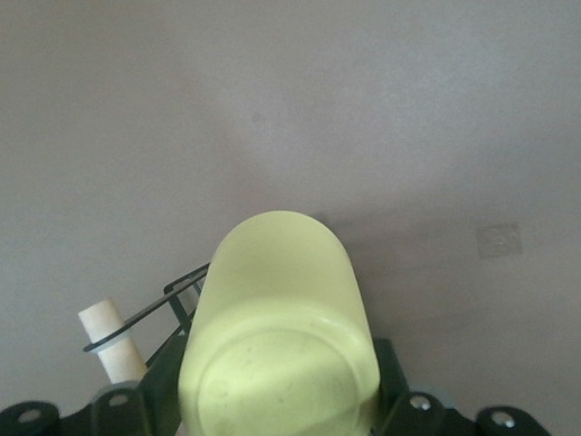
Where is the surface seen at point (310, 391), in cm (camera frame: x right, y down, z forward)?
(0.6, 4.9, 12.5)

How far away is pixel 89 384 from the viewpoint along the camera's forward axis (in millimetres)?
391

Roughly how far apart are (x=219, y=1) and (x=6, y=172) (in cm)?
23.3

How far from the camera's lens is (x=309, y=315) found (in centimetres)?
12.3

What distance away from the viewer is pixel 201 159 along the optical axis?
1.128ft

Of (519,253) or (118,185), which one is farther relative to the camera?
(118,185)

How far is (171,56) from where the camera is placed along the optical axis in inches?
13.32

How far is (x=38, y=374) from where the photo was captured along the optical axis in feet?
1.311

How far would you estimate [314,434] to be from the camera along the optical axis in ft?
0.421

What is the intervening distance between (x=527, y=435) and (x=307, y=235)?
3.85 inches

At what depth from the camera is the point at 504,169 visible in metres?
0.300

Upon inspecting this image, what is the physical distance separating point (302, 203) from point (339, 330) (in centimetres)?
21.4

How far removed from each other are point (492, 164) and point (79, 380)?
1.261 feet

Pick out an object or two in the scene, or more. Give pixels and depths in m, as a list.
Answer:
- wooden handle [120,348]: 0.172 m

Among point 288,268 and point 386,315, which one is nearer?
point 288,268

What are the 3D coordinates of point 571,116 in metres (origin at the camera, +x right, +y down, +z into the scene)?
(0.195, -0.070, 0.286)

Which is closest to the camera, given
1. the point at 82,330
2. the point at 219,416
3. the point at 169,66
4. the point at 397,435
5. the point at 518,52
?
the point at 397,435

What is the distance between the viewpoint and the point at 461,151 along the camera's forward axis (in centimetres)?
30.4
